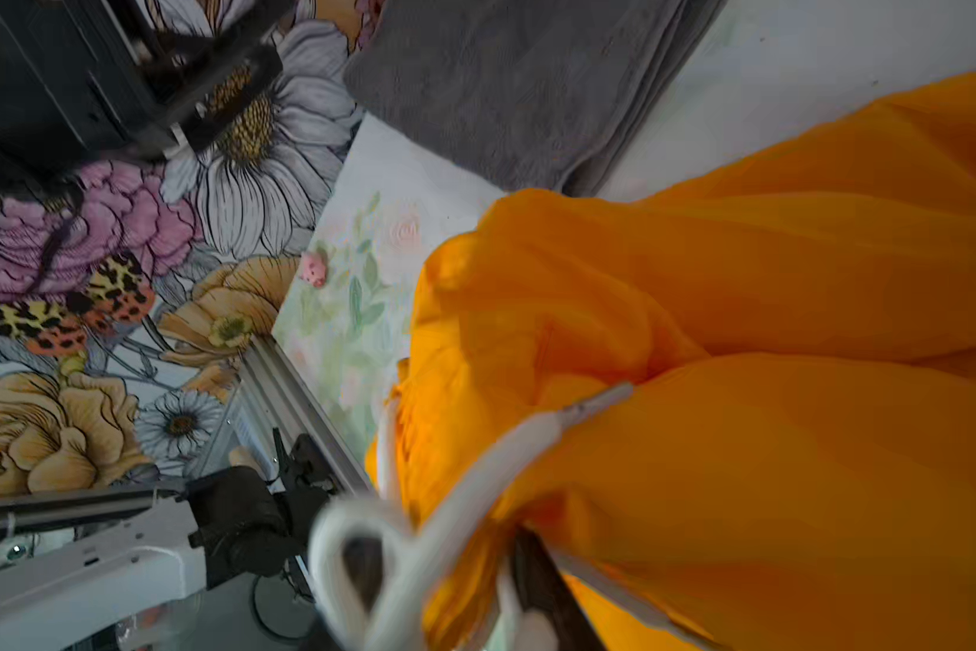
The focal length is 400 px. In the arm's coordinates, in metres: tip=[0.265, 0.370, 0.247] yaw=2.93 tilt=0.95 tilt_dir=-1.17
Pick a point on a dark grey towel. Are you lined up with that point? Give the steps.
Dark grey towel: pixel (523, 56)
Where the gripper would land, going straight down: (652, 477)
Error right in the image ≈ -0.056 m
Error up in the image ≈ 0.339 m
Image right, in the arm's axes = (cos(yaw), sin(yaw)) = (cos(2.93), sin(2.93)) = (-0.978, 0.210)
Image up, in the arm's axes = (-sin(yaw), cos(yaw)) = (-0.210, -0.978)
Move = error right × image right + error up × image up = -0.056 × (-0.978, 0.210) + 0.339 × (-0.210, -0.978) = (-0.016, -0.343) m
New position = tip + move = (0.265, 0.370) + (-0.016, -0.343) = (0.249, 0.027) m
Length of the move = √((-0.016)² + (-0.343)²) = 0.343 m
Lined up (within 0.02 m)? 0.343 ≥ 0.02, so no
